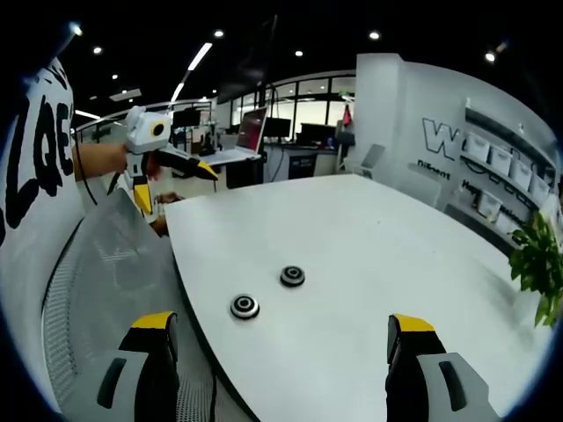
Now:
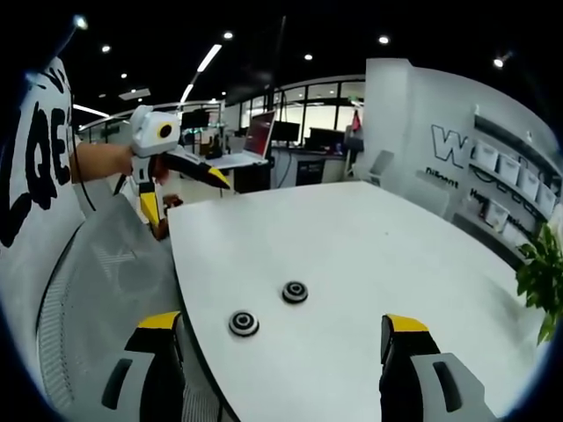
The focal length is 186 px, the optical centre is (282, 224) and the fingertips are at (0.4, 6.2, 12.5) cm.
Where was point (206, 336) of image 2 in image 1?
[208, 319]
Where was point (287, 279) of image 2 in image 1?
[284, 264]
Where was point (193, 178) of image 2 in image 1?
[185, 172]
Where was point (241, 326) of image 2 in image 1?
[242, 309]
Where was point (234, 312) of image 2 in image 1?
[235, 296]
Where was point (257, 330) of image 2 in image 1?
[257, 313]
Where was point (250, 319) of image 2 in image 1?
[251, 302]
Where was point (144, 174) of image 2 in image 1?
[138, 169]
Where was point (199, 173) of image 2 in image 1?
[189, 168]
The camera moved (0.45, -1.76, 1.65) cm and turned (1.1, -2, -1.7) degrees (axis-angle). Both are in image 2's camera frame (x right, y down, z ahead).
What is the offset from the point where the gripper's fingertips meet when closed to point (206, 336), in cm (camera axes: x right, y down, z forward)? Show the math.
Match in image 1: (208, 319)
Lens distortion: too large to triangulate
Estimated depth ≈ 22.1 cm
Right of the camera ≈ -11.2 cm
Down from the camera ≈ 16.4 cm
From the fingertips = (right, down, depth) - fingertips = (-11.2, 16.4, 22.1) - (0.4, 6.2, 12.5) = (-11.6, 10.2, 9.6) cm
Is that point where the fingertips would close? no
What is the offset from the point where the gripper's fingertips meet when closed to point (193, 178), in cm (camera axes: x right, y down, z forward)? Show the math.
Match in image 1: (185, 172)
Lens distortion: too large to triangulate
Estimated depth ≈ 27.3 cm
Right of the camera ≈ -14.5 cm
Down from the camera ≈ -7.7 cm
From the fingertips = (right, down, depth) - fingertips = (-14.5, -7.7, 27.3) - (0.4, 6.2, 12.5) = (-14.9, -13.9, 14.8) cm
Is that point where the fingertips would close? no
